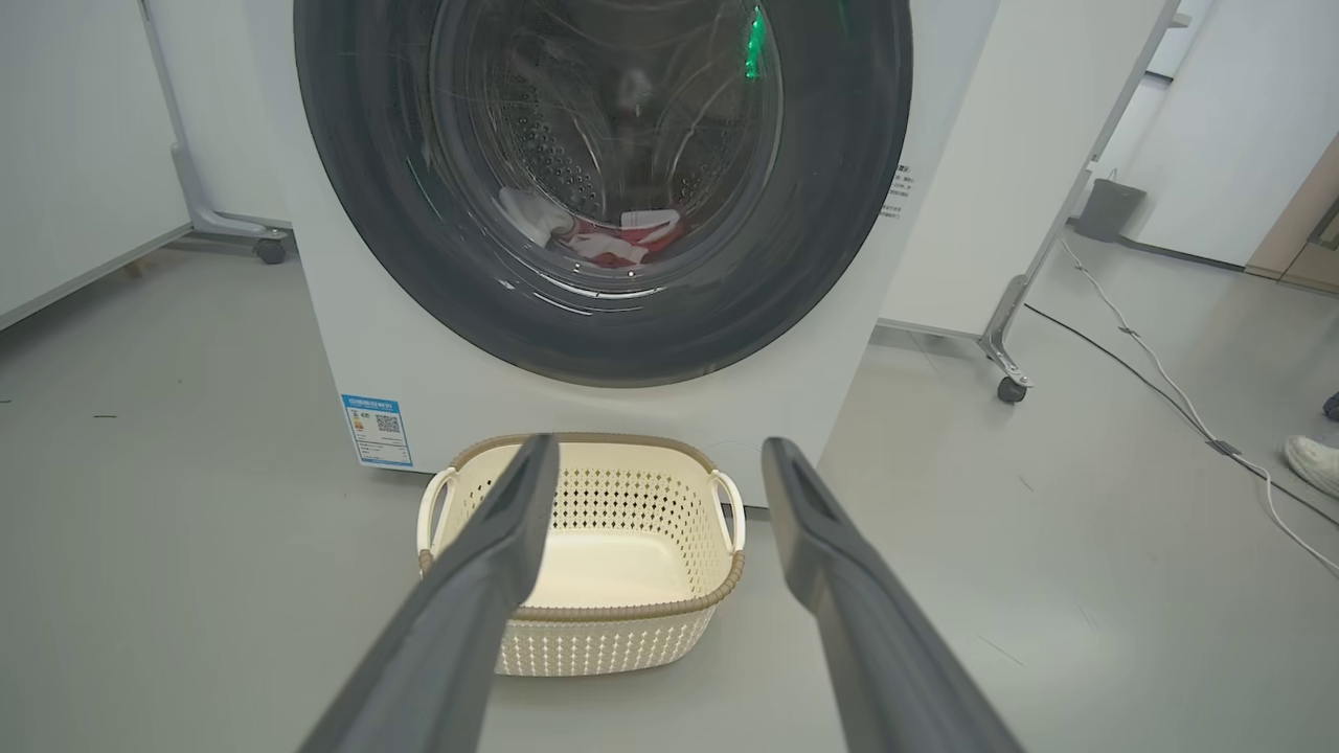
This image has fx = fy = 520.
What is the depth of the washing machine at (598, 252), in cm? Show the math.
Actual size ≈ 55.2 cm
Edges: (300, 252), (900, 252)
Apparent size = 900 − 300 = 600 px
Distance = focal length × actual size ÷ apparent size = 520 × 55.2 ÷ 600 = 47.8 cm
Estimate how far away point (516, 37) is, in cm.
42.6
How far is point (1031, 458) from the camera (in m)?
0.890
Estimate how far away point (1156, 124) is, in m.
2.338
